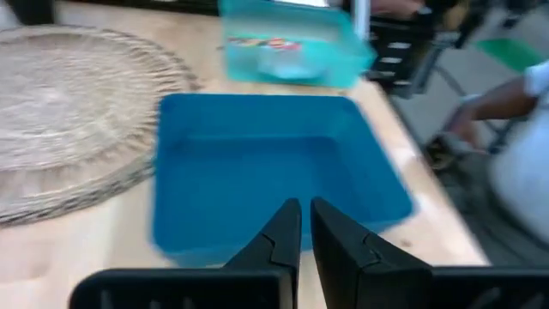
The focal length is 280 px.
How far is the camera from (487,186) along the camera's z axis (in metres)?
0.726

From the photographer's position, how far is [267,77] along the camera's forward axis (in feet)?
1.569

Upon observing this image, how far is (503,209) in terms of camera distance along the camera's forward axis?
2.257 feet

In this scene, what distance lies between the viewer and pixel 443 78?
2262 mm

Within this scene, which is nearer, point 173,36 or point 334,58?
point 334,58

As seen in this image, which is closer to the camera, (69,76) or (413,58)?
(69,76)

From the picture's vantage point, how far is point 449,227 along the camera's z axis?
1.172ft

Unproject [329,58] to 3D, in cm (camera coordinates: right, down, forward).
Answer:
(8.8, -16.5, 46.3)

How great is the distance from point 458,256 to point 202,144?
0.347 metres

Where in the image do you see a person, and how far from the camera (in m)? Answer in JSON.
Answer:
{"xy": [515, 112], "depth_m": 0.738}

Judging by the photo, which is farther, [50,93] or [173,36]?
[173,36]

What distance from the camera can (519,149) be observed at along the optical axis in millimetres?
657

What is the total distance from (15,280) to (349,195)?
13.78 inches

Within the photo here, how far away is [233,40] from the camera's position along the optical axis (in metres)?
0.515

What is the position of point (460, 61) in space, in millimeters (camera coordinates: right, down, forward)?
(1684, -882, 2526)

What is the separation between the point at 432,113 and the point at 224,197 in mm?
1983

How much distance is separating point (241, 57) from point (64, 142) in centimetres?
27.1

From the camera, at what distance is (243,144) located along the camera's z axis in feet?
1.240
